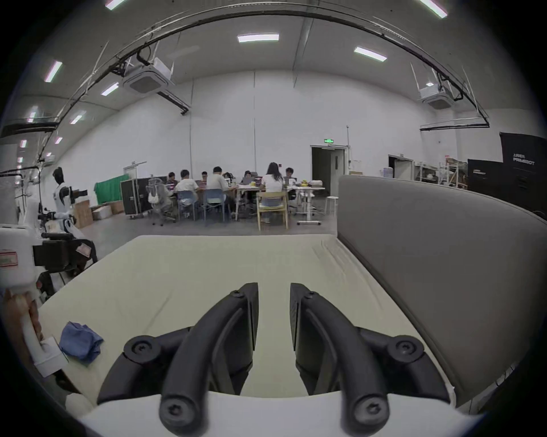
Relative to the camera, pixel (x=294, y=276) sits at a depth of 801 millimetres.
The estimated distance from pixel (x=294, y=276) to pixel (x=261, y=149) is 5564 millimetres.
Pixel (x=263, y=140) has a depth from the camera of 5470 millimetres.
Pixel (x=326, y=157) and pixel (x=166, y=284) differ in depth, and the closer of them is pixel (x=166, y=284).
